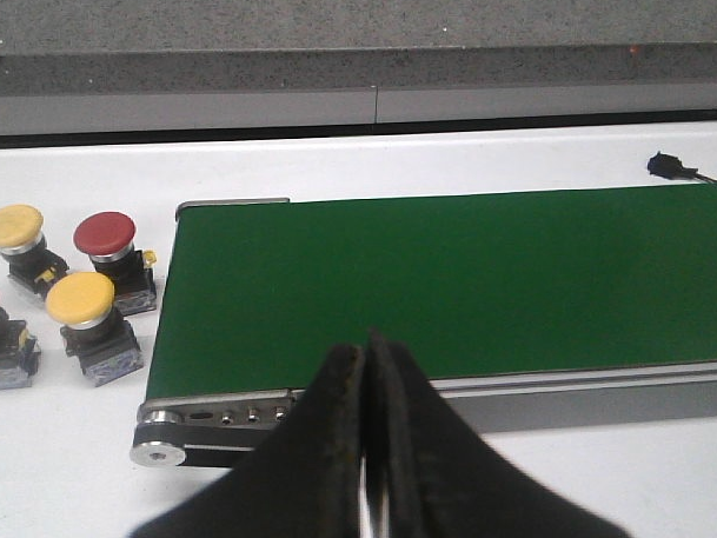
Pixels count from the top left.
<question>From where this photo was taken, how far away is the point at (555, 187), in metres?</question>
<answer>0.534</answer>
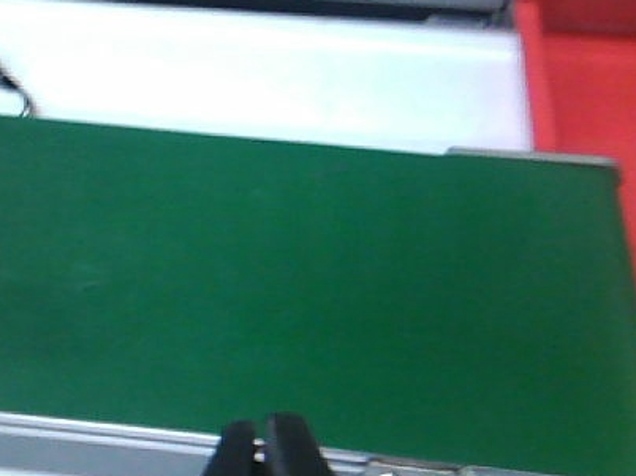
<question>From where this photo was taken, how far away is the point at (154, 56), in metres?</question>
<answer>0.492</answer>
